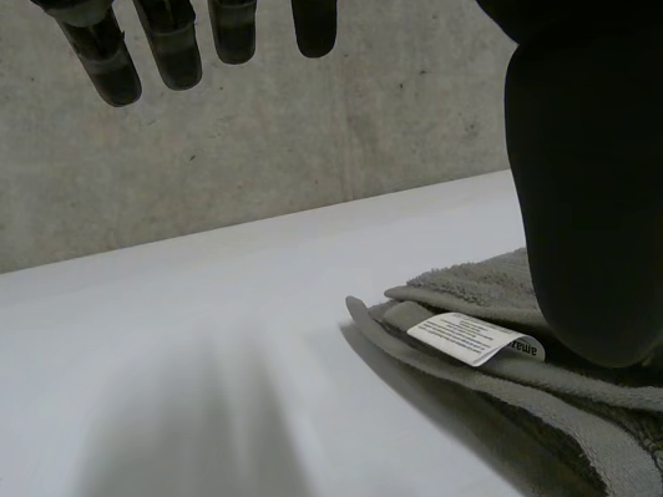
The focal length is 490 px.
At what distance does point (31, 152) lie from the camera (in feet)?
1.903

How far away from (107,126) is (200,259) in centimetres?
22.7

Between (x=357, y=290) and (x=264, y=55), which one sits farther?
(x=264, y=55)

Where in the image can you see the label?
[477,338]

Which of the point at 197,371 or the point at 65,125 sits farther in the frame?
the point at 65,125

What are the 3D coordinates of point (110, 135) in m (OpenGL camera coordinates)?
(-0.275, 0.141, -0.605)

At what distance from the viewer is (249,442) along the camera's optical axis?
0.293 metres

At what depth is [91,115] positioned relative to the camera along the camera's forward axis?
59.2 cm

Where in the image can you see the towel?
[582, 437]

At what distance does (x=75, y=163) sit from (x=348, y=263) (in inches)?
14.63

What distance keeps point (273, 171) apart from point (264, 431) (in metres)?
0.452

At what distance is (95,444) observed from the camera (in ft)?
0.991

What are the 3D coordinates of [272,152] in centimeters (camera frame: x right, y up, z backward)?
(-8.3, 13.4, -68.4)

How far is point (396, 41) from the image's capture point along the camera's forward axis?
70.3 centimetres

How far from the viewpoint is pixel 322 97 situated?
27.06 inches

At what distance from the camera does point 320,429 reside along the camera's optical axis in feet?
0.975

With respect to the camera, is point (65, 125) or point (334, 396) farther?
point (65, 125)

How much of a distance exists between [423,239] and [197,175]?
12.71 inches

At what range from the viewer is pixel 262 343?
0.382 meters
